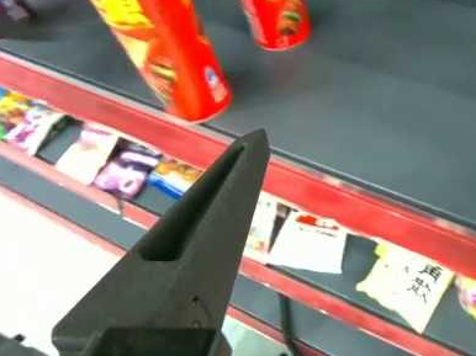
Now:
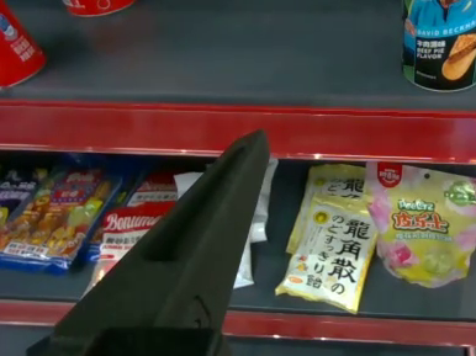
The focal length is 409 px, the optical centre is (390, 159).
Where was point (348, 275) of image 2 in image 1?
[423, 295]
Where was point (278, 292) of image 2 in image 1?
[358, 288]
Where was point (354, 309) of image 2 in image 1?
[421, 328]
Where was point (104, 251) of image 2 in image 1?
hidden
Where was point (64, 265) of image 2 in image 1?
hidden
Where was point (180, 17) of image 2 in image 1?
[340, 68]
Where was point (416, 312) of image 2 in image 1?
[475, 351]
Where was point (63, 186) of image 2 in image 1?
hidden
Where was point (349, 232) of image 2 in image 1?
hidden
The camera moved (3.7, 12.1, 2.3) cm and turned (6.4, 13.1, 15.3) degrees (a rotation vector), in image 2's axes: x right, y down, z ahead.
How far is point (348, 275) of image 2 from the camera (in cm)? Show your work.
Match in image 1: (423, 295)
Lens distortion: small
Corrected for the turn = (423, 295) rotated by (-6.4, -13.1, -15.3) degrees = (372, 345)
Disparity in y = 345 - 275 = 70 px
Pixels from centre = 345 - 159 = 186 px
Depth = (focal length * move down - pixels from centre * move ahead) / disparity = (409 * 12.1 - 186 * 2.3) / 70 = (4948.9 - 427.8) / 70 = 4521.1 / 70 = 64.6 cm
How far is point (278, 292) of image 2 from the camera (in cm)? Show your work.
Match in image 1: (358, 288)
Lens distortion: small
Corrected for the turn = (358, 288) rotated by (-6.4, -13.1, -15.3) degrees = (303, 363)
Disparity in y = 363 - 292 = 71 px
Pixels from centre = 363 - 159 = 204 px
Depth = (focal length * move down - pixels from centre * move ahead) / disparity = (409 * 12.1 - 204 * 2.3) / 71 = (4948.9 - 469.2) / 71 = 4479.7 / 71 = 63.1 cm
